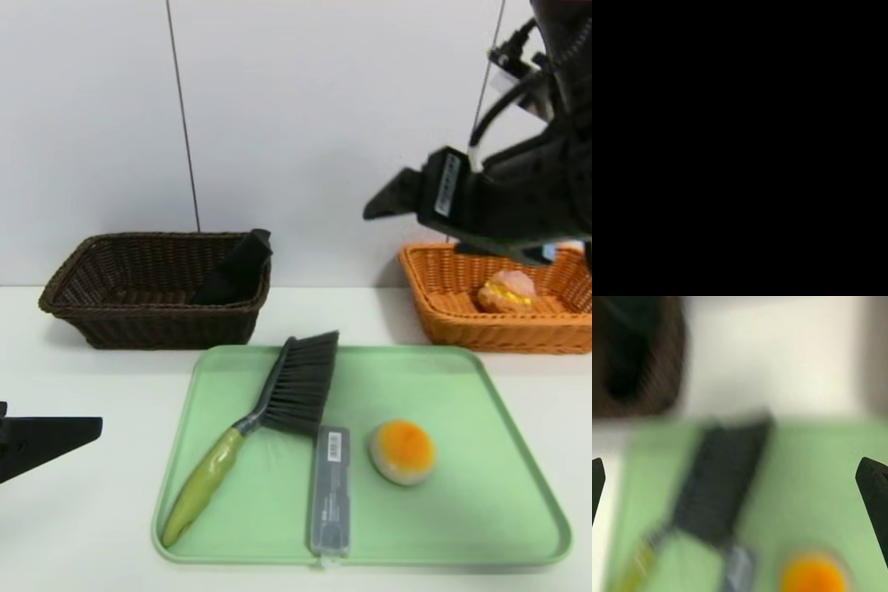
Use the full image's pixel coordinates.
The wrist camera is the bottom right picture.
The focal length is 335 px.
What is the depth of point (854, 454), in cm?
32.8
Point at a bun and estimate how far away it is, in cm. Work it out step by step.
Location: (814, 588)
Opposite edges: (781, 587), (846, 591)
Size in pixels = sqrt((846 - 781)^2 + (591 - 587)^2) = 65 px
Physical size ≈ 5.6 cm
Depth = focal length * physical size / size in pixels = 335 * 5.6 / 65 = 28.9 cm
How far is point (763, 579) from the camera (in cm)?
34.2
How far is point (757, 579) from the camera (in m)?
0.34
